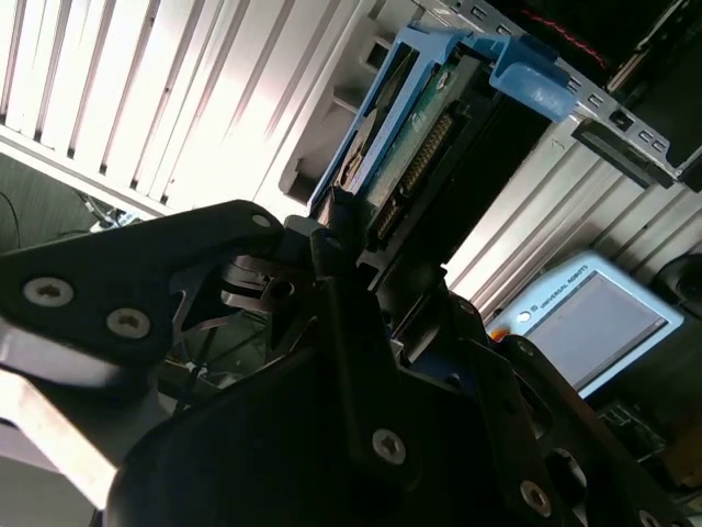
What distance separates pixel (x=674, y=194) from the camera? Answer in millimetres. Depth: 543 millimetres.
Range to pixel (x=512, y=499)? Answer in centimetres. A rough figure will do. It's 7 centimetres away.
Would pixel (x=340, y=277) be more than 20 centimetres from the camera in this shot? No
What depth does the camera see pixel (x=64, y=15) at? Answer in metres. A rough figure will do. It's 0.45 metres away.
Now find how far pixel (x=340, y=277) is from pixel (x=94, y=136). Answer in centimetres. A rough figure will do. 54 centimetres
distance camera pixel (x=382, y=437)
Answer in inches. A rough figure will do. Around 3 inches.
